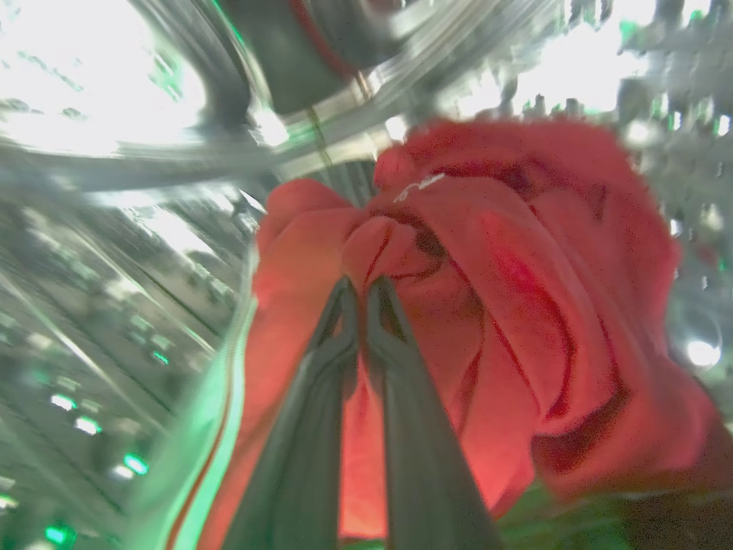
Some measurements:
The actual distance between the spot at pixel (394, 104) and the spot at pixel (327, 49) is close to 61 millimetres.
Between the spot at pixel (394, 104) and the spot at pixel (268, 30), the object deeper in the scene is the spot at pixel (394, 104).
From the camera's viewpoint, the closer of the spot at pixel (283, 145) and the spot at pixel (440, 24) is the spot at pixel (440, 24).
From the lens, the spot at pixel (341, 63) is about 270 millimetres away.
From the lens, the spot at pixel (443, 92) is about 271 millimetres away.
